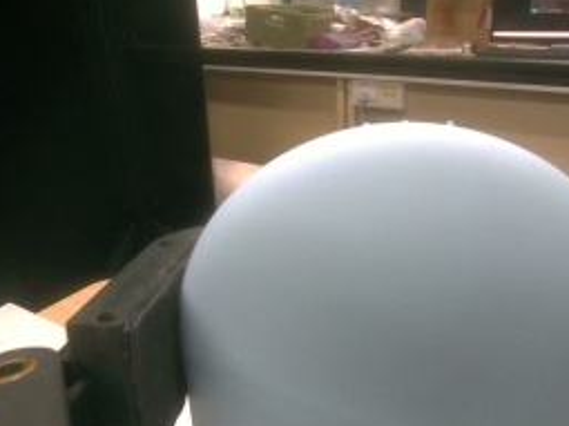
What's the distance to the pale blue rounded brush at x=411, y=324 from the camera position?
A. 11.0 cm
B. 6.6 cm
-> B
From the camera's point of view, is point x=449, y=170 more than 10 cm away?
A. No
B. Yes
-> A
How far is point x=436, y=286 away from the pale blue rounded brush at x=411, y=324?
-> 0.6 cm
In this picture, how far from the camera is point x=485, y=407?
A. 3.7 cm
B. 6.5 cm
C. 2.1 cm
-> B
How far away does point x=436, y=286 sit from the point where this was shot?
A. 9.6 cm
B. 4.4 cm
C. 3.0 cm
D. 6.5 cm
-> D
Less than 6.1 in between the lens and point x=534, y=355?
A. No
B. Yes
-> B
